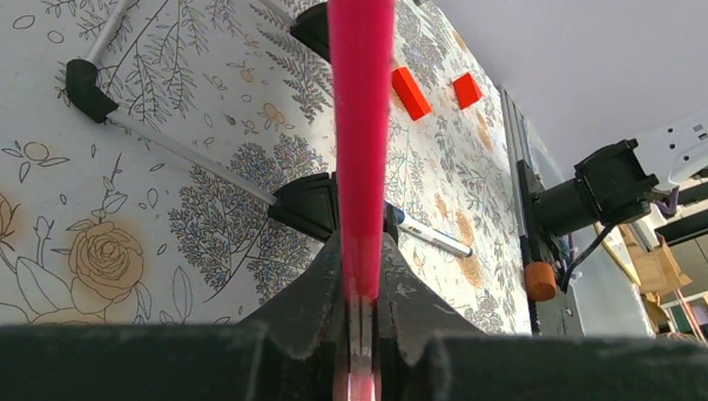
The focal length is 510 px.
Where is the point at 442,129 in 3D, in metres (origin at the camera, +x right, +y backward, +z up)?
(0.092, -0.523, 0.074)

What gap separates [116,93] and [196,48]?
0.066m

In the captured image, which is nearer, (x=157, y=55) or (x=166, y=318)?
(x=166, y=318)

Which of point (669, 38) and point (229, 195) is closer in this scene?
point (229, 195)

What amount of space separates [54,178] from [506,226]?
467mm

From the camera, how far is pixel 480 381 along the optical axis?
3.2 centimetres

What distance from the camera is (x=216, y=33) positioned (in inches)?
11.15

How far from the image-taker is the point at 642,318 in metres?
0.963

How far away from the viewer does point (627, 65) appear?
2.677ft

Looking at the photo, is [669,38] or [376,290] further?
[669,38]

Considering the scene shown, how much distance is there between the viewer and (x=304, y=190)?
0.250 m

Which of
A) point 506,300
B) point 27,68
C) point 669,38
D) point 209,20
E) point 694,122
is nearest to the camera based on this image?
point 27,68

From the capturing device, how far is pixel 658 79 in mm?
825

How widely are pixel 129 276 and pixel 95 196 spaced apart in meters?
0.032

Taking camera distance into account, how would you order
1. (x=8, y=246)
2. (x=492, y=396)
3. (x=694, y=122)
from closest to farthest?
(x=492, y=396)
(x=8, y=246)
(x=694, y=122)

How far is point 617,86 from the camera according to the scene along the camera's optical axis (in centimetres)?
84.3

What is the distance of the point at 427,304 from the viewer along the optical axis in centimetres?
9.2

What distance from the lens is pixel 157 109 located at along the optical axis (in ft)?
0.741

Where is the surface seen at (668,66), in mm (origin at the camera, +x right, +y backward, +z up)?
(523, -809, 223)

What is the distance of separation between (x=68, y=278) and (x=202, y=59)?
14.2cm

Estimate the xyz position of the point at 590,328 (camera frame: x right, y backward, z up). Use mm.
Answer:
(298, -633, -162)

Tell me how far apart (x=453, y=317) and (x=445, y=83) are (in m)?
0.554

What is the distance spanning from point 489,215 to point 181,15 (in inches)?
14.26
